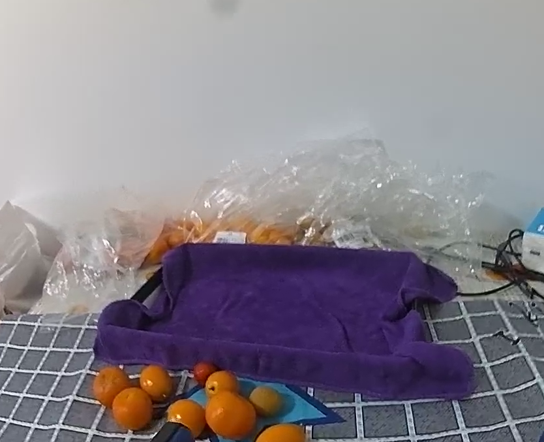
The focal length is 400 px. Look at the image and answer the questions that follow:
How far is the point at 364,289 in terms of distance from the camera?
0.467m

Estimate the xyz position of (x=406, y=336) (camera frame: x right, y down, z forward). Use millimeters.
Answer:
(122, 105, 342)

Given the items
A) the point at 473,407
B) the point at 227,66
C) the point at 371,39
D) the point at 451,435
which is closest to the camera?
the point at 451,435

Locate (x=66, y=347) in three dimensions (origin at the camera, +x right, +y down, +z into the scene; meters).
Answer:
(-0.263, 0.136, 0.438)

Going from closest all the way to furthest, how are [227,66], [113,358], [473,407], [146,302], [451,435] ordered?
[451,435]
[473,407]
[113,358]
[146,302]
[227,66]

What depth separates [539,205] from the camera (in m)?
0.578

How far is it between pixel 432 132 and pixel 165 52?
0.450 metres

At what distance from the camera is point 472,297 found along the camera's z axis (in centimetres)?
43.4

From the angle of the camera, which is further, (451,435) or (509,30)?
(509,30)

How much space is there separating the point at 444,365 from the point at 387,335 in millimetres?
82

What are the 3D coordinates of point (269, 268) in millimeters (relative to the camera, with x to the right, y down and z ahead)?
(-3, 61, 530)

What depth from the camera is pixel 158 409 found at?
333 millimetres

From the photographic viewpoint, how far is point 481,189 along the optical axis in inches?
20.77

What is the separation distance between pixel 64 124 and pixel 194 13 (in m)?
0.319

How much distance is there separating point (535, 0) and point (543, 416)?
0.598 meters

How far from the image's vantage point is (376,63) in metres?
0.567

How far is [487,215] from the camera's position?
60.7 cm

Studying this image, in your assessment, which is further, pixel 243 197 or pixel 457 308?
pixel 243 197

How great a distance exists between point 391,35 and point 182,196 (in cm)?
42.9

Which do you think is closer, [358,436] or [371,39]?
[358,436]

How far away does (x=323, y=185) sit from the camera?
1.981ft

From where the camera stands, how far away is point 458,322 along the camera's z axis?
38.8 cm

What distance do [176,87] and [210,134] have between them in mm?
102
